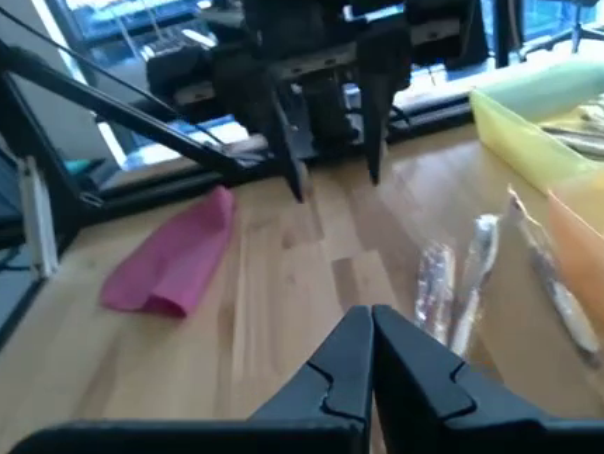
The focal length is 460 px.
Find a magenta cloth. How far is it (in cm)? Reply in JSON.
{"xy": [158, 283], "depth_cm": 43.2}
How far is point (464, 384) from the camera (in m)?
0.066
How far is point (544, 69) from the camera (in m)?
0.542
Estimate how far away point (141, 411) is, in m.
0.319
